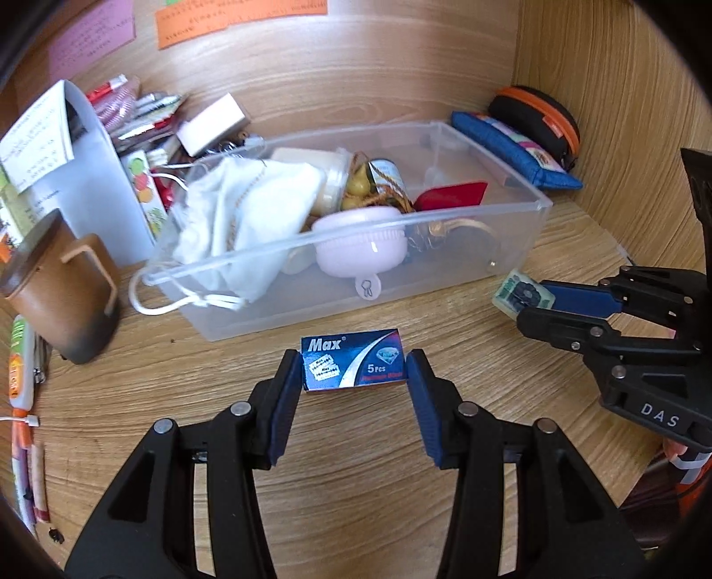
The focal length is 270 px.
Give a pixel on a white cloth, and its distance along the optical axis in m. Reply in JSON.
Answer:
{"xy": [249, 209], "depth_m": 0.164}

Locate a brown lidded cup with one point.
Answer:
(58, 285)

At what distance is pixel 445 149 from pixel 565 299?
199 mm

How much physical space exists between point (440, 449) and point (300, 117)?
1.219ft

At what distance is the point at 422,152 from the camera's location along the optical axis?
0.873 feet

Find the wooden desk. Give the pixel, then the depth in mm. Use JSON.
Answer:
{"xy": [312, 468], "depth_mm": 122}

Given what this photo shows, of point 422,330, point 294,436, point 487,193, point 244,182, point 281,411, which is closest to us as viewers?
point 281,411

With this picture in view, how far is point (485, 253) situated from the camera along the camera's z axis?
175 mm

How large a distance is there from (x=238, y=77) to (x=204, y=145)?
0.108 metres

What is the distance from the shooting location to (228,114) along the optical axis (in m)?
0.214

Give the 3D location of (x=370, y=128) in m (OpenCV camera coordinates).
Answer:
(0.014, -0.154, 0.232)

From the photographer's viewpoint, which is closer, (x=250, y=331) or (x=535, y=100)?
(x=250, y=331)

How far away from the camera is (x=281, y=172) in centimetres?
16.9

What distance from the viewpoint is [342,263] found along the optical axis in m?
0.146

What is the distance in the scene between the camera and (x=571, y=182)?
259 millimetres

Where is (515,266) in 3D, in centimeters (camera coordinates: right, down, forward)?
(13.4, -1.8, 20.0)

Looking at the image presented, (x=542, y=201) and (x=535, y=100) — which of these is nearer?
(x=542, y=201)

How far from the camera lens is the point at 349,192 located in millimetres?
191

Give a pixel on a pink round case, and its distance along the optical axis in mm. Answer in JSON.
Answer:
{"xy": [361, 245], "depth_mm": 138}

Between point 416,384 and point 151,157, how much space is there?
283 millimetres

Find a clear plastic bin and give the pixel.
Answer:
(445,263)

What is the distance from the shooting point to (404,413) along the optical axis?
142 millimetres
